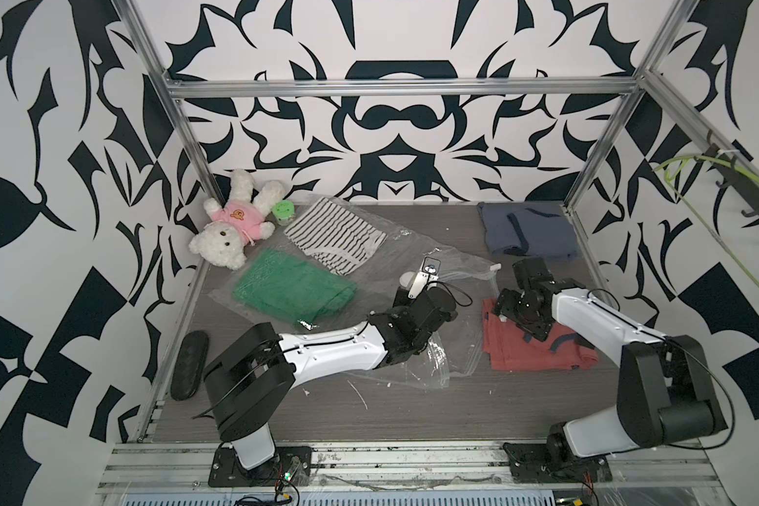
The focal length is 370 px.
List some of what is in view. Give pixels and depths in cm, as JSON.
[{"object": "blue tank top", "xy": [516, 228], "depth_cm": 114.7}, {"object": "clear plastic vacuum bag", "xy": [337, 265], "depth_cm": 105.2}, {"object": "striped white black garment", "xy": [344, 241], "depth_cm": 111.6}]
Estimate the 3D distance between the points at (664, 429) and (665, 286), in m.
0.555
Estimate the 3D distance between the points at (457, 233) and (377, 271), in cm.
29.0
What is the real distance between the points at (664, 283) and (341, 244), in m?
0.825
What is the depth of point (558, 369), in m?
0.885
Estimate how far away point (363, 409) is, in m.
0.831
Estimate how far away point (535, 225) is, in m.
1.145
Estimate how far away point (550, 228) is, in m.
1.134
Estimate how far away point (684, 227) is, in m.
0.810
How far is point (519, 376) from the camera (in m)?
0.874
